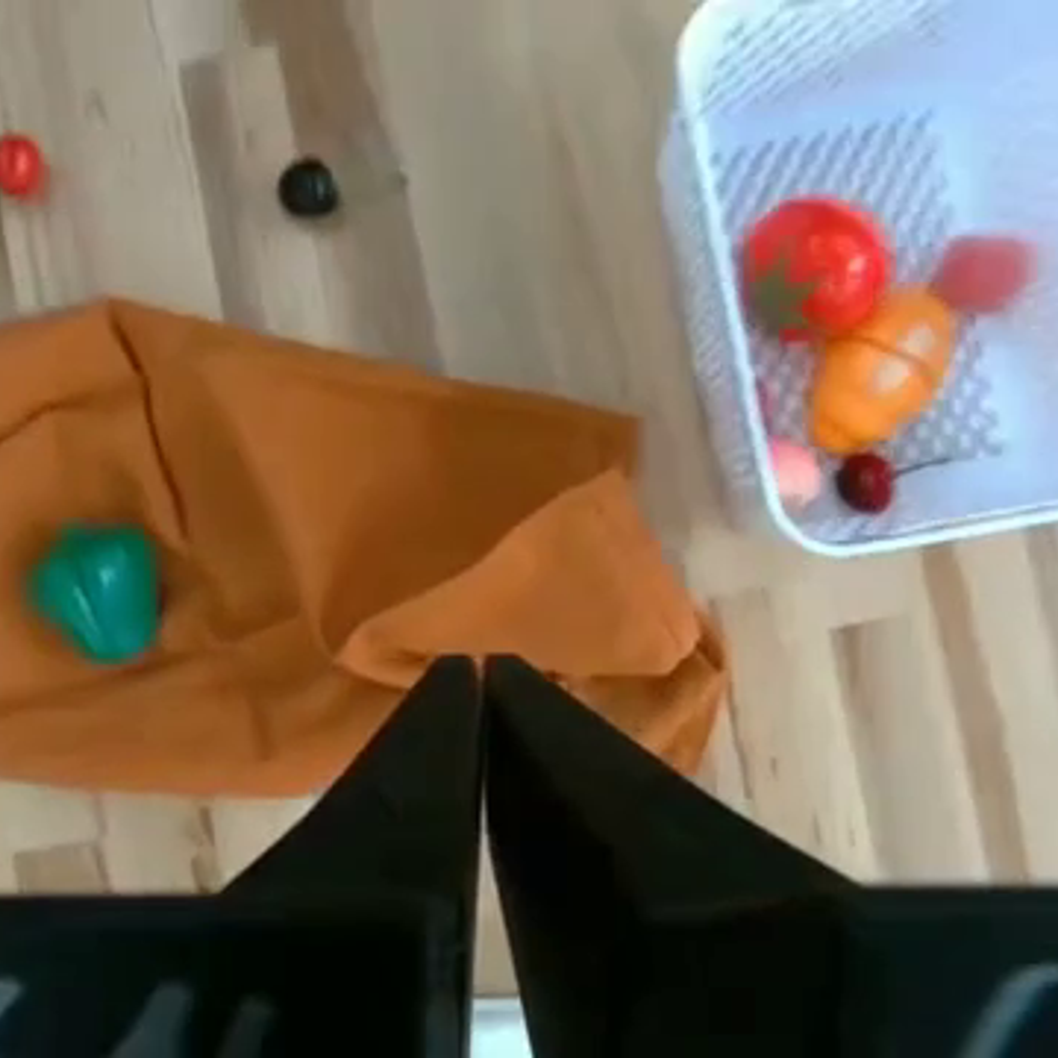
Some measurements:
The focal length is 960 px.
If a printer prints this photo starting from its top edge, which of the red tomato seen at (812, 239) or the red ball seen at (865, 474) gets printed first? The red tomato.
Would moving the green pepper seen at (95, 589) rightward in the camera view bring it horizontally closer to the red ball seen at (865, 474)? Yes.
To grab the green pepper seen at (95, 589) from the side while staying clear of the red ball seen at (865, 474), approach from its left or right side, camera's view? Left.
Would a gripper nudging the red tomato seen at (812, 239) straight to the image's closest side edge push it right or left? Right.
